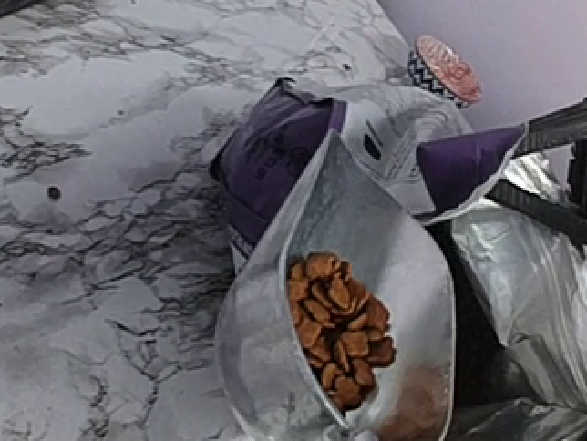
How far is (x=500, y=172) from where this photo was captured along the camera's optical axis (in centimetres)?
23.2

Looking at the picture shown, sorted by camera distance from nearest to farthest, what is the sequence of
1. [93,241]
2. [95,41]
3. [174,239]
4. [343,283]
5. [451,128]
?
[343,283] → [451,128] → [93,241] → [174,239] → [95,41]

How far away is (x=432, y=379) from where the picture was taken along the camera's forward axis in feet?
0.472

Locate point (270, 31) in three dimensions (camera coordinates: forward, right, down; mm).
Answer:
(674, -28, -213)

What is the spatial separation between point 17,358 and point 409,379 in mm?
264

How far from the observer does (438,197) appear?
0.787 feet

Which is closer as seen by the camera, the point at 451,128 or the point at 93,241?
the point at 451,128

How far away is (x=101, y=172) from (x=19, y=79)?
0.101 metres

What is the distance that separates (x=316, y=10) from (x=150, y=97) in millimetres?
350

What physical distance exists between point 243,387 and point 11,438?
0.797 feet

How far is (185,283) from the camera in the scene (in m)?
0.423

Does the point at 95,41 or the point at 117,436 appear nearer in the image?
the point at 117,436

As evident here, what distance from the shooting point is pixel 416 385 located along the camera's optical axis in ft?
0.468

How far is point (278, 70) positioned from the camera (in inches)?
25.16

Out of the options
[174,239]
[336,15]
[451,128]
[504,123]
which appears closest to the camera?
[451,128]

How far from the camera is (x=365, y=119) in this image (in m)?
0.283

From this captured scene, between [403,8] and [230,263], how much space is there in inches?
26.26

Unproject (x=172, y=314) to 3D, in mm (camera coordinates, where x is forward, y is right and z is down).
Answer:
(404, -81, 63)

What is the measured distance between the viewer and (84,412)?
1.087 ft

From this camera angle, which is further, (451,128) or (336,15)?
(336,15)

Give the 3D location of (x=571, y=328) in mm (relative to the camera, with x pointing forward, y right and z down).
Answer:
(262, 128, 52)

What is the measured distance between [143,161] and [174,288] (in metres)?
0.109

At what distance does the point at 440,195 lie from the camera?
0.786ft
